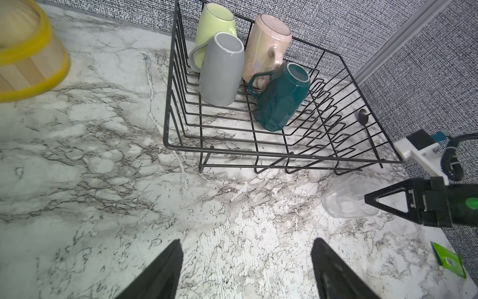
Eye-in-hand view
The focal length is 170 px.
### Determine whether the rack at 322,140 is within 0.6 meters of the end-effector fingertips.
yes

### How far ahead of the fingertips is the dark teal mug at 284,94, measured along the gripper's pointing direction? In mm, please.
245 millimeters

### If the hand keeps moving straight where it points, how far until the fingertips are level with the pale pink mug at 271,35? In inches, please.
12.5 inches

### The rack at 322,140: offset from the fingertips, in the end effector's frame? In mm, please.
213 millimeters to the right / 90 millimeters down / 356 millimeters forward

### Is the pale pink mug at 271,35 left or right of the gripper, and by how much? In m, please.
0.052 meters to the right

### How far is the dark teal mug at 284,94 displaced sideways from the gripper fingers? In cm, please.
7.2 centimeters to the right

